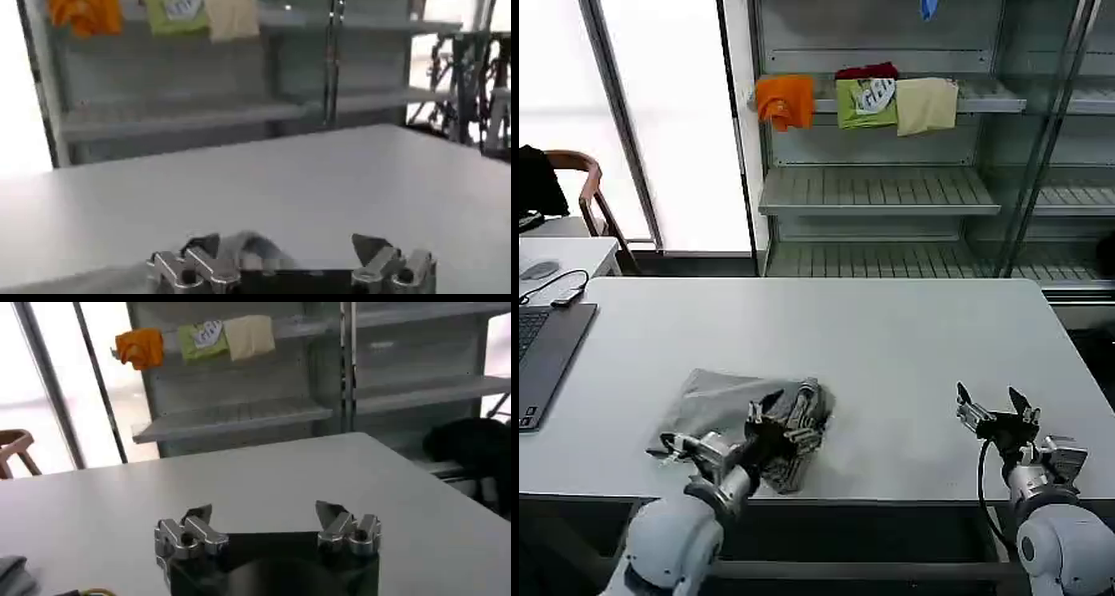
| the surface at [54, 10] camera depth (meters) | 1.0 |
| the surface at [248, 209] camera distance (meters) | 0.4 |
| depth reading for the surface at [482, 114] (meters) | 2.0 |
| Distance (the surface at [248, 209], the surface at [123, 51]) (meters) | 1.2 |
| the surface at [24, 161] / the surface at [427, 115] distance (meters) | 2.4 |
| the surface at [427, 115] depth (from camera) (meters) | 2.4 |
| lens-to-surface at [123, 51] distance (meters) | 1.4 |
